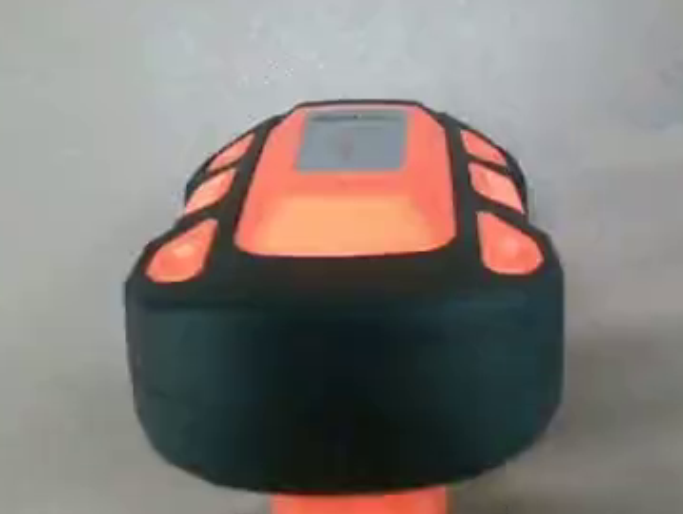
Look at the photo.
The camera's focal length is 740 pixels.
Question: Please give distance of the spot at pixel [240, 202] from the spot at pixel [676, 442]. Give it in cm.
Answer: 14.9

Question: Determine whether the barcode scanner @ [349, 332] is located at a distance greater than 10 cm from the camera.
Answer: No.

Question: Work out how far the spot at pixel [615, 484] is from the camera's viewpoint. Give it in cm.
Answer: 19.4

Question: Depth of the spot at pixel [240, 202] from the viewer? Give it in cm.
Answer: 10.5

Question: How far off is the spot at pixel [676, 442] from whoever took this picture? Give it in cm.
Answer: 19.1

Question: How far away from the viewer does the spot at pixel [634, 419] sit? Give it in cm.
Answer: 19.2

